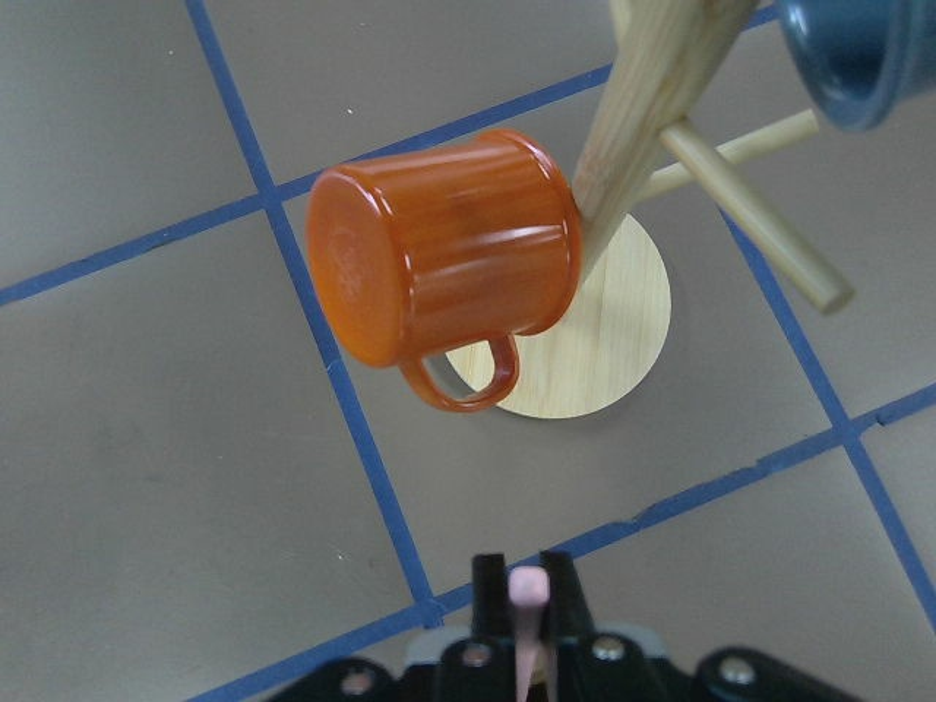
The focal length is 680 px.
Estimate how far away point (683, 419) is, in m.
0.364
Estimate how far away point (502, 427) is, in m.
0.363
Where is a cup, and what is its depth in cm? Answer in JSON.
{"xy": [863, 51], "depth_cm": 13.2}
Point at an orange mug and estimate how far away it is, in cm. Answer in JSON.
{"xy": [446, 247], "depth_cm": 20.3}
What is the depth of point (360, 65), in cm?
40.1
